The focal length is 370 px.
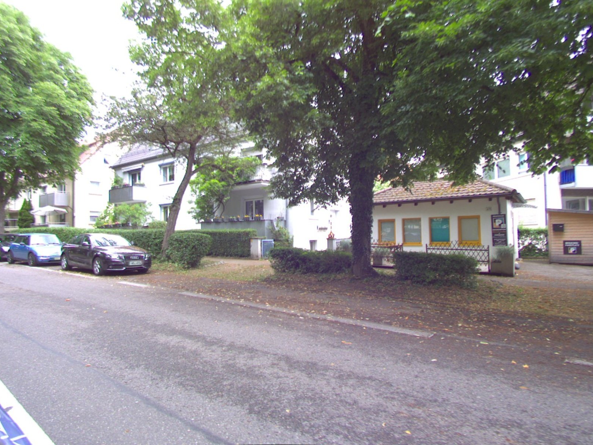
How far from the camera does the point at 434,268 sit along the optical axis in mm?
8879

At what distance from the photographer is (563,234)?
15.4 m

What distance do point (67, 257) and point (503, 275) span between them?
15.6 m

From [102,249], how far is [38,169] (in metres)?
20.2

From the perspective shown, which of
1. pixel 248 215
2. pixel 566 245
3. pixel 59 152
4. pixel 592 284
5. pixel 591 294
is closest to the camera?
pixel 591 294

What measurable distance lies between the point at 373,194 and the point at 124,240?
968cm

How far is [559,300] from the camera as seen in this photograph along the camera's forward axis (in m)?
8.01

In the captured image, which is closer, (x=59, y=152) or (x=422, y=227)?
(x=422, y=227)

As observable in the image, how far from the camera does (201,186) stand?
2024cm

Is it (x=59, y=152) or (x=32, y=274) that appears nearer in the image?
(x=32, y=274)

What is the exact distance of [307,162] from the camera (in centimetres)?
1249

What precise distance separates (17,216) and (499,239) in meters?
49.1

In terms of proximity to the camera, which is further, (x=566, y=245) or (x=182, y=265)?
(x=566, y=245)

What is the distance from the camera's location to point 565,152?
10.1m

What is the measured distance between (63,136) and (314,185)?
67.6ft

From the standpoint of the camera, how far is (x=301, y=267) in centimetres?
1107

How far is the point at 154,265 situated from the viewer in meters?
14.5

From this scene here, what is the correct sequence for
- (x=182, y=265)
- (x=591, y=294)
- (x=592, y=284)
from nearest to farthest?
(x=591, y=294) < (x=592, y=284) < (x=182, y=265)

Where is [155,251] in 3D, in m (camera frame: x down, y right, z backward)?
(1.18, -5.81, -15.00)

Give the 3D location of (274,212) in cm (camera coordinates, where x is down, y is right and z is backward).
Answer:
(-54, -128, -2080)

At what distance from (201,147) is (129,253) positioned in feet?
16.9

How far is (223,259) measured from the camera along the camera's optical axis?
18881 millimetres

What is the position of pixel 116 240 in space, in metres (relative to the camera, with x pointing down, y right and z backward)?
(0.65, -6.76, -13.63)
